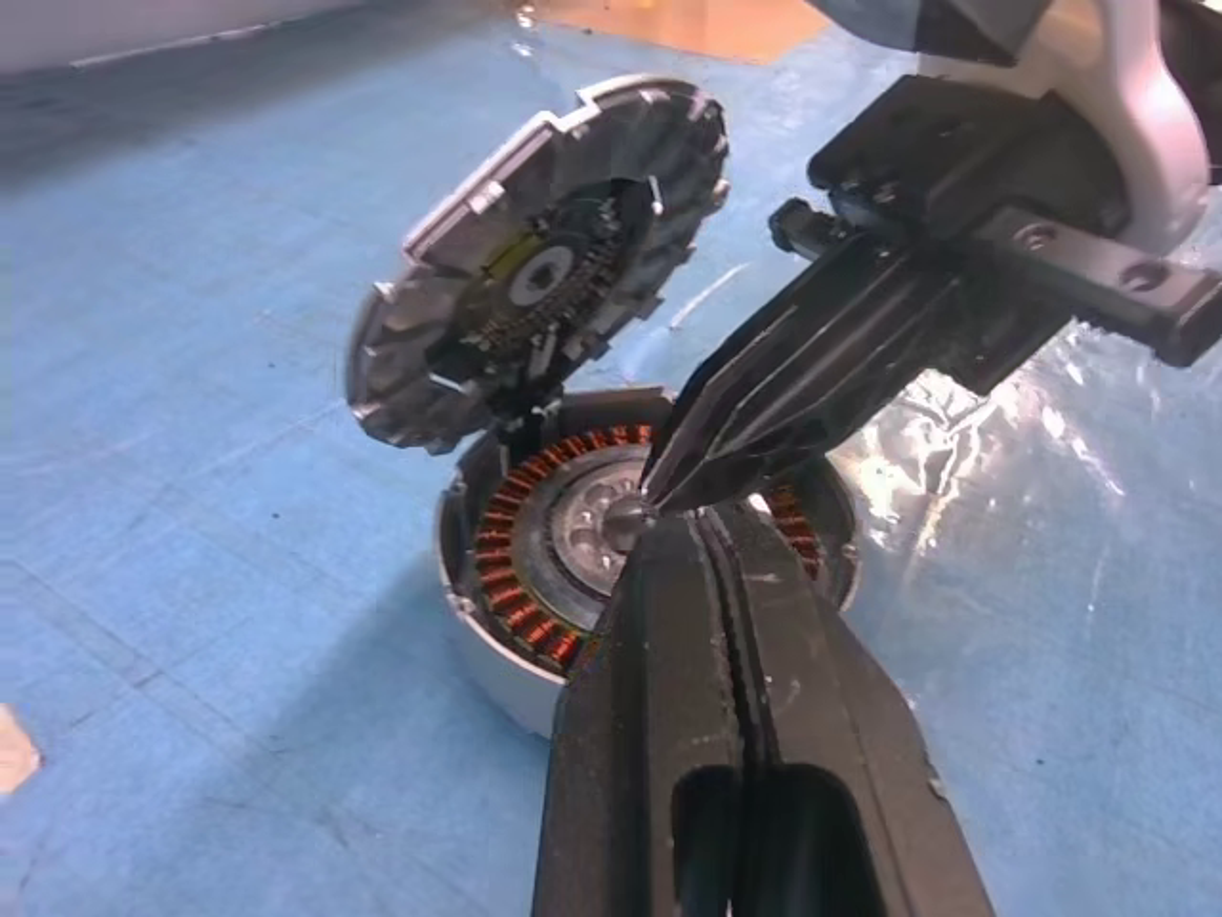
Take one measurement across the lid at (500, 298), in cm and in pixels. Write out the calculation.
Physical span: about 8.5 cm
Edge pixels: (362, 427), (714, 101)
Span in the image = sqrt((714 - 362)^2 + (427 - 101)^2) = 480 px
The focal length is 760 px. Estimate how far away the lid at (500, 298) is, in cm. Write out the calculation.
Distance = focal length * physical span / span in the image = 760 * 8.5 / 480 = 13.5 cm
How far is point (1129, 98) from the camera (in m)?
0.13
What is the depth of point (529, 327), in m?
0.16
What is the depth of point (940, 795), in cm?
6.1
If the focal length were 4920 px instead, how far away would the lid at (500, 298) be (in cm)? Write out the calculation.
Distance = focal length * physical span / span in the image = 4920 * 8.5 / 480 = 87.1 cm
